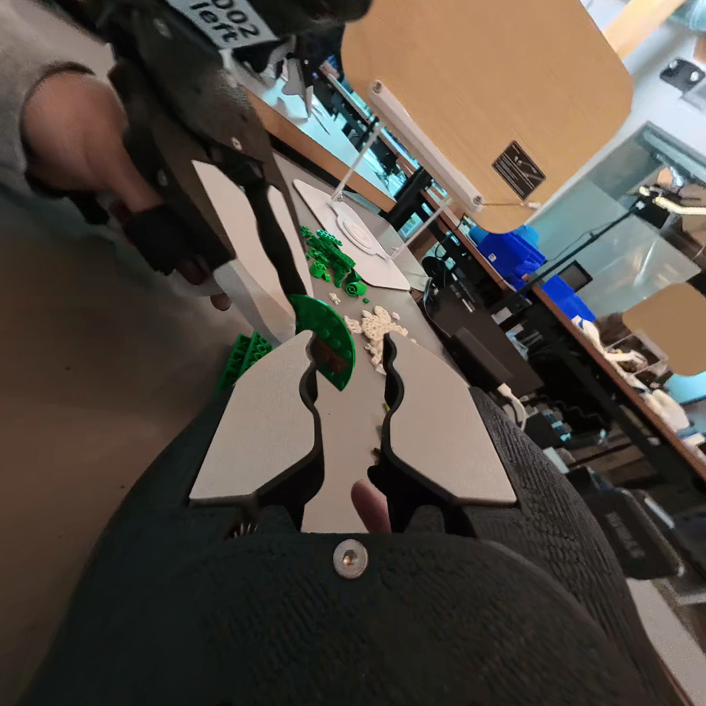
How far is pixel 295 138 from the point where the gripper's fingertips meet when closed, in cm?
51.9

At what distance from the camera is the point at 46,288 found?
14.5cm

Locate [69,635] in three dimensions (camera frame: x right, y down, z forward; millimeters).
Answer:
(-43, 43, 45)

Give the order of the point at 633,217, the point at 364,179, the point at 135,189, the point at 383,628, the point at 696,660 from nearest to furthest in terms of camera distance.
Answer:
the point at 383,628 → the point at 135,189 → the point at 696,660 → the point at 364,179 → the point at 633,217

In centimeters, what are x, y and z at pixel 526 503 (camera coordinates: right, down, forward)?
(3.6, 3.1, 6.2)

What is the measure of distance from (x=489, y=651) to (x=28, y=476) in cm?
14.9

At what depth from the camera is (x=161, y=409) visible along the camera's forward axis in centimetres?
14.7

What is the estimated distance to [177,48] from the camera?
0.122 metres

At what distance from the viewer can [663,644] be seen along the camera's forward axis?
34.9 cm

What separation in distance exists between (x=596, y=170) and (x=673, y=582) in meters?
4.127

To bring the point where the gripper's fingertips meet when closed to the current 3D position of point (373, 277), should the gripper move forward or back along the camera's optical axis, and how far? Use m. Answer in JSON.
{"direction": "forward", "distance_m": 0.297}

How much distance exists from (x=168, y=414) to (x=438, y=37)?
50.9cm

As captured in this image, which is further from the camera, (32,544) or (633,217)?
(633,217)

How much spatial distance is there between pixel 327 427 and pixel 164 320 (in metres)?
0.124

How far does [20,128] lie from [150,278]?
0.264 ft

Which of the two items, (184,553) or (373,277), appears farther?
(373,277)

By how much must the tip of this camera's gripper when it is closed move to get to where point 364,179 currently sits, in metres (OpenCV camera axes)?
(0.025, -0.364, 0.490)

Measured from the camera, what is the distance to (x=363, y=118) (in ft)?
7.629

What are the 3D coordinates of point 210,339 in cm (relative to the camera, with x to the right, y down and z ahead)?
(-9.1, -0.9, 19.0)

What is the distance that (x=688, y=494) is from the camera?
3.054 m

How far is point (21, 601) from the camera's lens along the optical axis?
89 mm

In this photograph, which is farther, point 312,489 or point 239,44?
point 239,44

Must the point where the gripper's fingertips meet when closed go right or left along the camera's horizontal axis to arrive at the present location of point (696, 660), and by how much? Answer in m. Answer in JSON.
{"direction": "right", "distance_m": 0.443}

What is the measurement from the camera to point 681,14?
2.084 m

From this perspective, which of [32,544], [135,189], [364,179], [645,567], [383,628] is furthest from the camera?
[364,179]

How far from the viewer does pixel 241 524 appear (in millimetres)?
62

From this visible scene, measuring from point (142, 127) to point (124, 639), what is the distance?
14.2 cm
